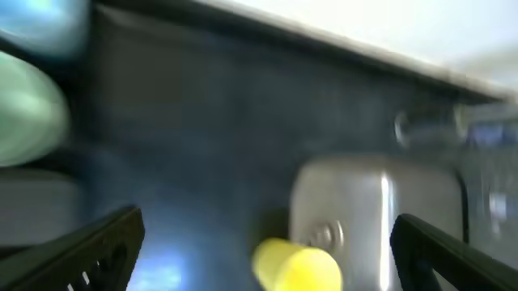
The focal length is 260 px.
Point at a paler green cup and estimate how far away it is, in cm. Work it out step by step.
Location: (33, 106)
Edges: (34, 67), (34, 158)
Size in the image = 158 − 67 = 91 px
Real size ≈ 7.9 cm
Depth = focal length × real size ÷ size in the image = 260 × 7.9 ÷ 91 = 22.6 cm
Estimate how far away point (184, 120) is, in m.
0.299
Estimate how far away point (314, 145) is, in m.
0.383
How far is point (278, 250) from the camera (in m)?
0.293
